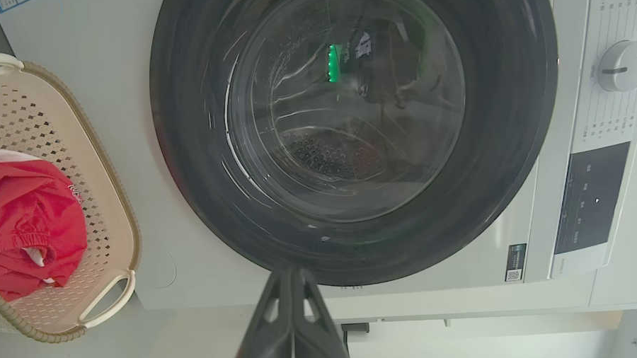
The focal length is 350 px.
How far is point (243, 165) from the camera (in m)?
0.489
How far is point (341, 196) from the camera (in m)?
0.512
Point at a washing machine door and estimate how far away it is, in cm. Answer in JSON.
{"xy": [345, 110], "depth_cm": 48.6}
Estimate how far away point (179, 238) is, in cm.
55.8
